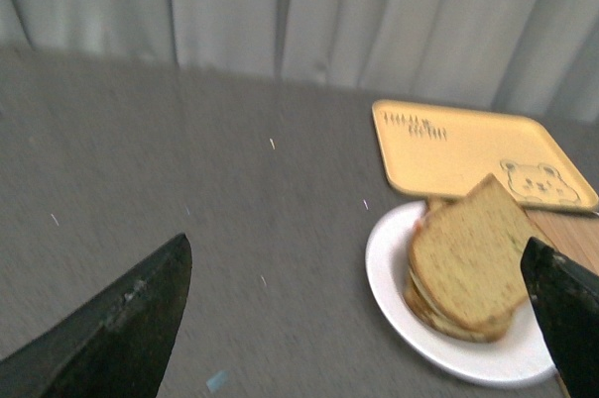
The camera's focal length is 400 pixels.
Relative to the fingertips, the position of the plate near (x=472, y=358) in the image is lower.
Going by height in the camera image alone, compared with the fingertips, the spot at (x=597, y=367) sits lower.
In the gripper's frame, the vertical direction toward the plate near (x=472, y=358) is down.
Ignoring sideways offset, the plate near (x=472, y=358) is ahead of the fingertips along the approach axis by 135 mm.
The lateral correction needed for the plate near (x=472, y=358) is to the right.
